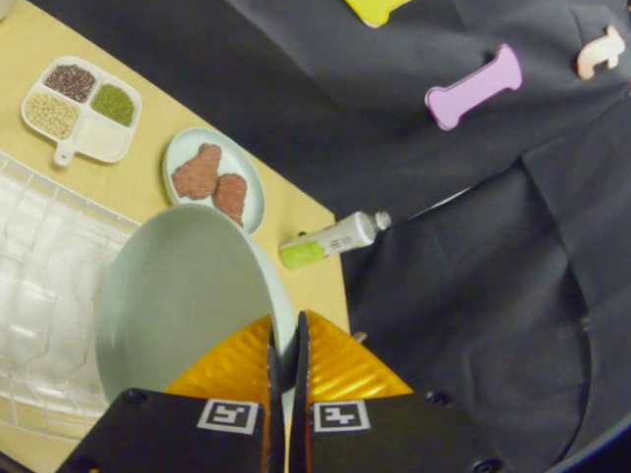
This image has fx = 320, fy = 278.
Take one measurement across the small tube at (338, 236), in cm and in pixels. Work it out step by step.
True size ≈ 20.4 cm
Edge pixels: (280, 256), (391, 219)
Size in the image = sqrt((391 - 280)^2 + (256 - 219)^2) = 117 px
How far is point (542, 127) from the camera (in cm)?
76.3
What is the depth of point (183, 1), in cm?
43.0
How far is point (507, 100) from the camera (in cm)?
67.8
